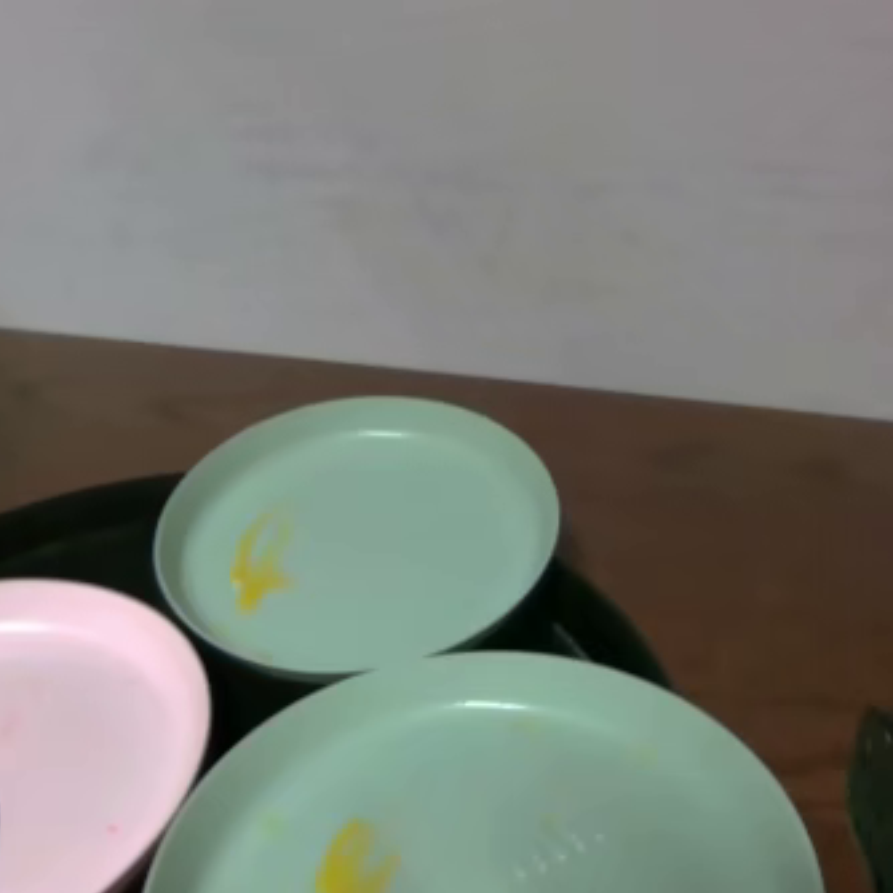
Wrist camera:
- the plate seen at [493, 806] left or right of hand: right
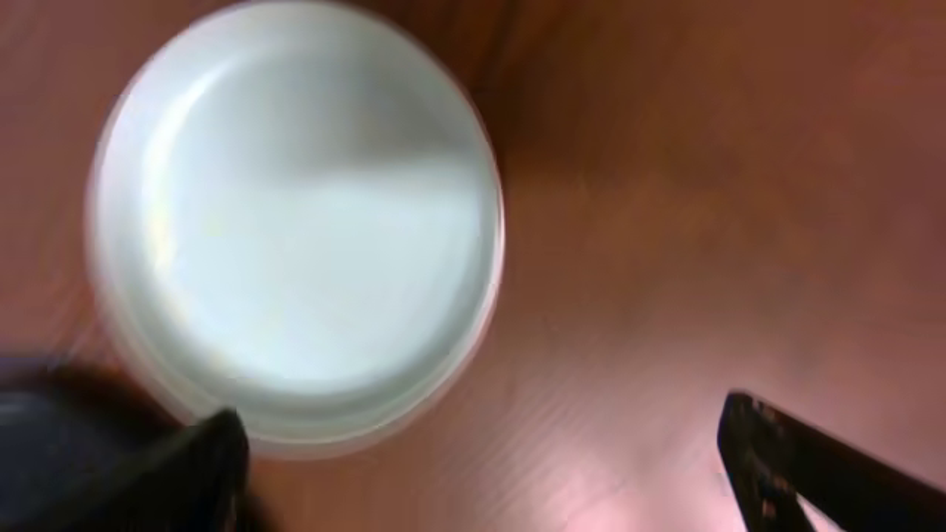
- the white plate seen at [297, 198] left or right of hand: left
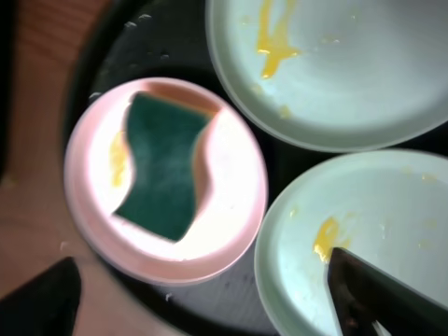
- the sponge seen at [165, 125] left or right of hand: left
